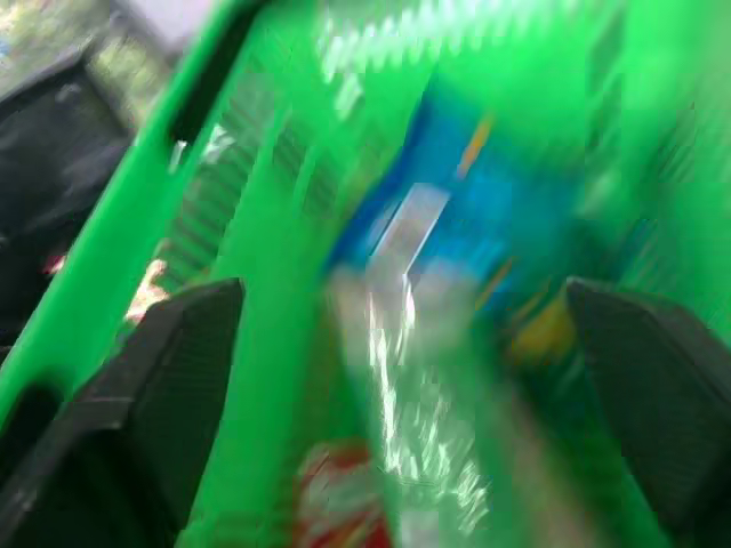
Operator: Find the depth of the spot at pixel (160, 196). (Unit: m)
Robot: 0.226
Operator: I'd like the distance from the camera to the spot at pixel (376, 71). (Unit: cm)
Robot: 27.7
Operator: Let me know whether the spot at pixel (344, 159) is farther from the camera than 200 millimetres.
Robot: Yes
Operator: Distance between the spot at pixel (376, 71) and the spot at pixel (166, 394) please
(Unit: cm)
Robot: 25.8
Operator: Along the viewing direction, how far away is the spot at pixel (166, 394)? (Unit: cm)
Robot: 6.6
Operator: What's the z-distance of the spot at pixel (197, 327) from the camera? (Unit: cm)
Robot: 7.6
